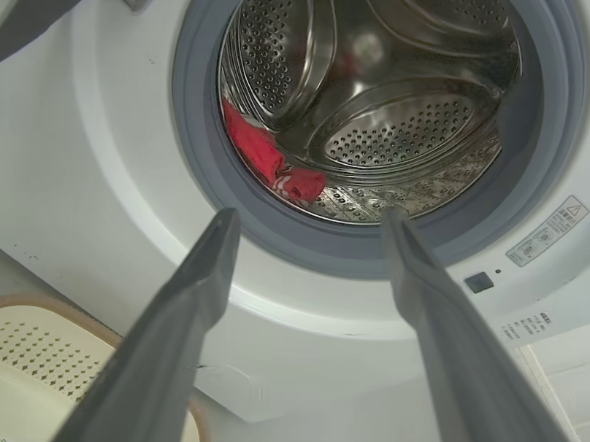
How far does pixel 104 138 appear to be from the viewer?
352 mm

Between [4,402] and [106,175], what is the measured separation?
0.984ft

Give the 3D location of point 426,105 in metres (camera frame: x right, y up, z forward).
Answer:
(0.245, 0.217, 0.649)

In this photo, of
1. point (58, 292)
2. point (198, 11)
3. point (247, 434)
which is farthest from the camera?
point (247, 434)

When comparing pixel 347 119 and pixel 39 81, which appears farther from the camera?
pixel 347 119

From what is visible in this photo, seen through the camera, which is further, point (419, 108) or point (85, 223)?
point (419, 108)

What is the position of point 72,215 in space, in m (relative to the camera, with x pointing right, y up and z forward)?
(-0.244, 0.007, 0.408)

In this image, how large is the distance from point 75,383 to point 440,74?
0.71 metres

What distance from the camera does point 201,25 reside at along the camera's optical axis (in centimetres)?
27.9

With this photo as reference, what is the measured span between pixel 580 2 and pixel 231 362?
53.5cm

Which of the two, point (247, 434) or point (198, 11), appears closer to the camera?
point (198, 11)

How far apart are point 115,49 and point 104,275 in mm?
274

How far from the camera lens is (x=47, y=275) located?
0.49 m

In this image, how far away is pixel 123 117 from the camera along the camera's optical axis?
0.34m

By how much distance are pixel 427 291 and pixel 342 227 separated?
372mm

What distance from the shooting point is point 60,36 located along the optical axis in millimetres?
288

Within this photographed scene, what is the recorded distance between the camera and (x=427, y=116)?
0.66m

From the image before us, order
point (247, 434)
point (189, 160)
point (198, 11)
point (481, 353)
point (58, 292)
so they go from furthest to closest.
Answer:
point (247, 434) > point (58, 292) > point (189, 160) > point (198, 11) > point (481, 353)

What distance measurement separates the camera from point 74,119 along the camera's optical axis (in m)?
0.33

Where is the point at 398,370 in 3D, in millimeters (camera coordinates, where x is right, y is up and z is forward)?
(129, -188, 456)

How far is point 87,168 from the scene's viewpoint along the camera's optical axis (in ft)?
1.19

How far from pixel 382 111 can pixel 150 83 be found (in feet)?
1.53

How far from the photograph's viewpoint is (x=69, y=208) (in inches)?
15.87
